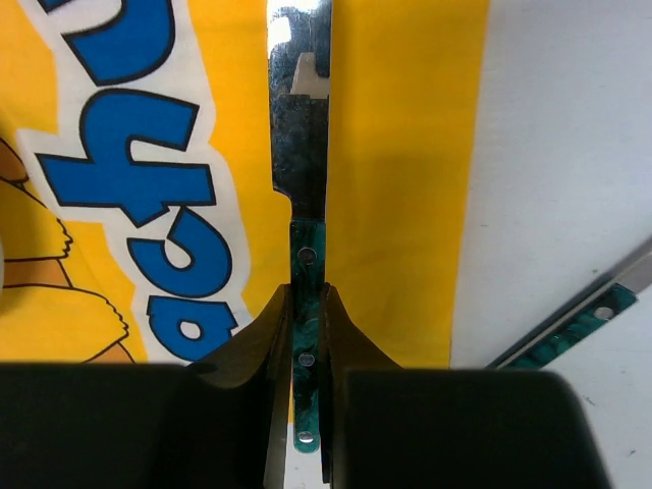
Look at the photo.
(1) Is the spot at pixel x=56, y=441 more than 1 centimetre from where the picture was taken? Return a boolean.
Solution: true
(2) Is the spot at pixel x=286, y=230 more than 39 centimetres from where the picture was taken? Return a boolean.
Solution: false
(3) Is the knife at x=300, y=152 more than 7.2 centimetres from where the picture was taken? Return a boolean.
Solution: true
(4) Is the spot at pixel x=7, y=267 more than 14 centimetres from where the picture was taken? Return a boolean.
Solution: true
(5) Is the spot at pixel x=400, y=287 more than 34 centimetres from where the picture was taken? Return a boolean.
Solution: false
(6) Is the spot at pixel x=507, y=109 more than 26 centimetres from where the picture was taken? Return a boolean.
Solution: false
